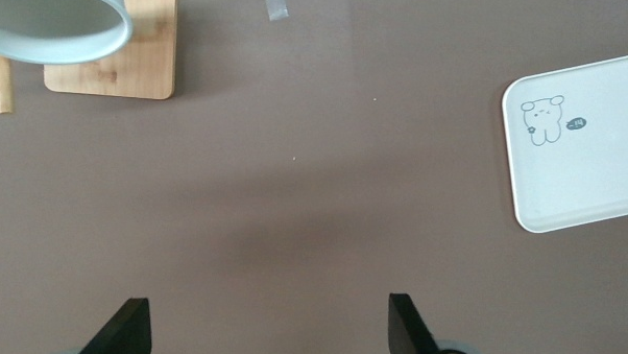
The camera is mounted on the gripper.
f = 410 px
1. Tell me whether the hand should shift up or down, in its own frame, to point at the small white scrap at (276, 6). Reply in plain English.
In gripper coordinates, pointing straight at the small white scrap at (276, 6) requires the gripper to move up.
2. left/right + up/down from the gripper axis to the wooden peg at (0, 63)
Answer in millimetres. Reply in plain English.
Aligning the claw with the wooden peg at (0, 63) in the end effector's frame takes 203mm left and 115mm up.
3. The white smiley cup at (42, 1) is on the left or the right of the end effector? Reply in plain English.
The white smiley cup at (42, 1) is positioned to the gripper's left.
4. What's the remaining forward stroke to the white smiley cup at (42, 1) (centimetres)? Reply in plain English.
The axial distance from the jaws to the white smiley cup at (42, 1) is 13.4cm.
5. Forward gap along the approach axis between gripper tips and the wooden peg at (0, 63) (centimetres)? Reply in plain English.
Counting only the direction the gripper points, the wooden peg at (0, 63) is ahead of the jaw tips by 13.3cm.
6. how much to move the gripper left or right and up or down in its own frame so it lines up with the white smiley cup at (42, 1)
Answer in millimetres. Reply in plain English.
To line the gripper up with the white smiley cup at (42, 1) in its own frame, it should move 171mm left and 158mm up.
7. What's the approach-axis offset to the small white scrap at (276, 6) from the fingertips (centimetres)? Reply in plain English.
Along the tool axis, the small white scrap at (276, 6) sits beyond the tool tip by 37.6cm.
